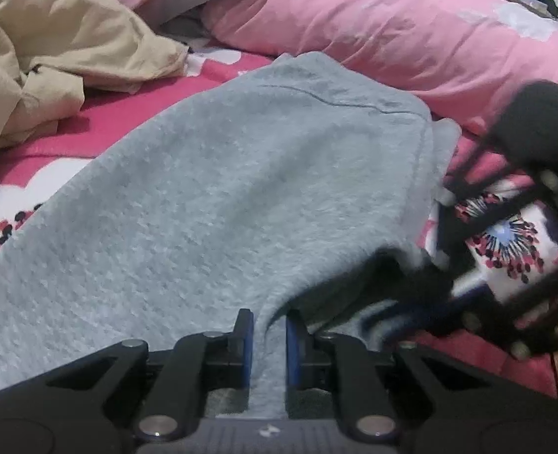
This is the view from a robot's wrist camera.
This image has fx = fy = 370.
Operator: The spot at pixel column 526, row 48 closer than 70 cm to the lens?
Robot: yep
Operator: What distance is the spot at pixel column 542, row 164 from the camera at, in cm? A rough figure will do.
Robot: 18 cm
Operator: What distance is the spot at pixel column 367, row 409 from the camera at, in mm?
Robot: 63 mm
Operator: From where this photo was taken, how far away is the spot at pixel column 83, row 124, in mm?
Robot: 303 mm
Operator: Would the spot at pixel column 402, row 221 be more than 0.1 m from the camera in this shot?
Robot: yep
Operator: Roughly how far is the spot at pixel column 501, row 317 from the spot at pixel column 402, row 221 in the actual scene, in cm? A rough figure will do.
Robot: 11 cm
